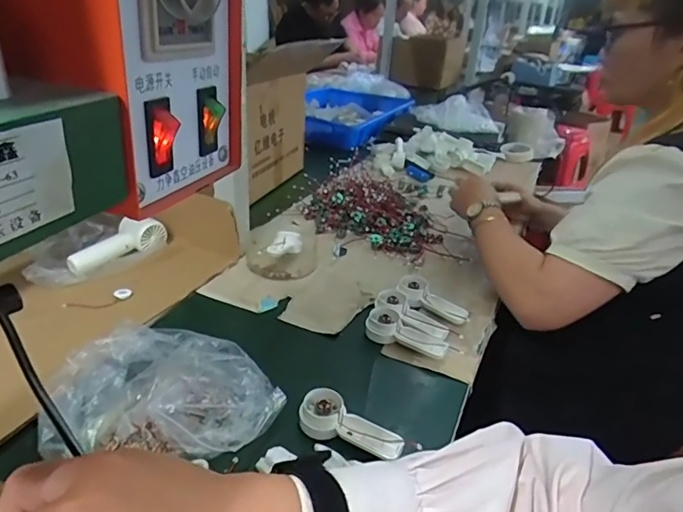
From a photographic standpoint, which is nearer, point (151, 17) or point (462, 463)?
point (151, 17)

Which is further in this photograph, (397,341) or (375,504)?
(397,341)

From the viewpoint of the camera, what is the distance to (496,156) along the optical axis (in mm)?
1364

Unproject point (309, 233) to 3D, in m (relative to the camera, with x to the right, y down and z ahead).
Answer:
(-0.058, -0.040, 0.888)

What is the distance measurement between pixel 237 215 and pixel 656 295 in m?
0.61

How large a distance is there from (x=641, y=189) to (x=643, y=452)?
17.12 inches

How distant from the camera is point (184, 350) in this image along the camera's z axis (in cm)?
54.9

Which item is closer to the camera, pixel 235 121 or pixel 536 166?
pixel 235 121

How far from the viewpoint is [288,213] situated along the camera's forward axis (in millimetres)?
984

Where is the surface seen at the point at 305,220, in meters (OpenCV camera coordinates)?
(-0.069, -0.069, 0.948)

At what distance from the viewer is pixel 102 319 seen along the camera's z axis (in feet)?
2.25

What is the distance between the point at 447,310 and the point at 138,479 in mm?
527

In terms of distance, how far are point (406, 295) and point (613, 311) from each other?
0.936ft

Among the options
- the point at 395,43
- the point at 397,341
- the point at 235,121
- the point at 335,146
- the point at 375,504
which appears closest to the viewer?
the point at 235,121

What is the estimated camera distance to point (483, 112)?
5.140 feet

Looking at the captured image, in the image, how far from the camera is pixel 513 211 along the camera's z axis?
100.3 centimetres

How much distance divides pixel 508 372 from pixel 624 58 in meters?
0.51

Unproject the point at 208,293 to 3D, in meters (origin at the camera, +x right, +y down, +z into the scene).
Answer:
(-0.193, 0.054, 0.717)

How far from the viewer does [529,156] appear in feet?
4.90

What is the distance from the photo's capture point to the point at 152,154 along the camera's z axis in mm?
199

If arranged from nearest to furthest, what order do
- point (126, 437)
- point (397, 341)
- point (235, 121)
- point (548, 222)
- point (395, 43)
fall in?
point (235, 121)
point (126, 437)
point (397, 341)
point (548, 222)
point (395, 43)

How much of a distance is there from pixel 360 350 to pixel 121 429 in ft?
0.95

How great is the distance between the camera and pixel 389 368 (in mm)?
616
